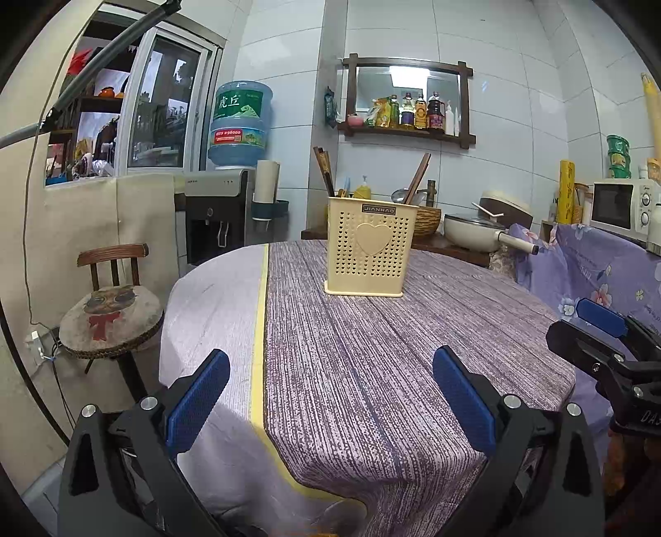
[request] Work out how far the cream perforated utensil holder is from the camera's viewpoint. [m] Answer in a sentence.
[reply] The distance between the camera and the cream perforated utensil holder comes out to 0.381 m.
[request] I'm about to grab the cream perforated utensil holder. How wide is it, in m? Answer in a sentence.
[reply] To fit around the cream perforated utensil holder, the fingers should spread 0.132 m.
